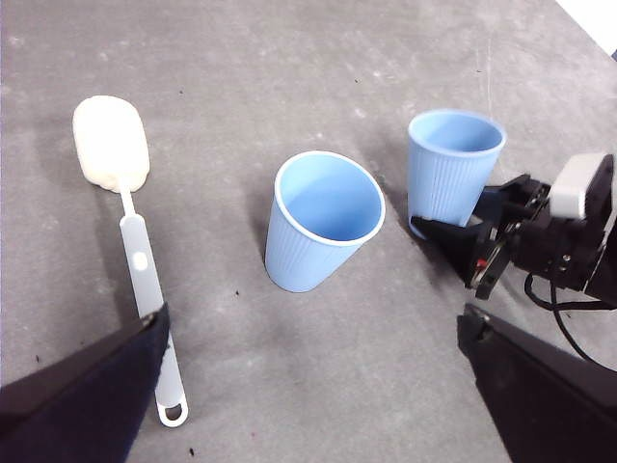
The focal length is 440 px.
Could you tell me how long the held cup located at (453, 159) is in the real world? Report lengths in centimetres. 10.9 cm
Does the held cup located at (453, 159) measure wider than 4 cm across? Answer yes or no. Yes
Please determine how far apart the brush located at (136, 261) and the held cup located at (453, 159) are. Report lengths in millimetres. 268 mm
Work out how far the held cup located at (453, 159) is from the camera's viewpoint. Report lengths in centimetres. 36.7 cm
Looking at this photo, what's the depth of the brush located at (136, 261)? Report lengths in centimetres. 33.8 cm
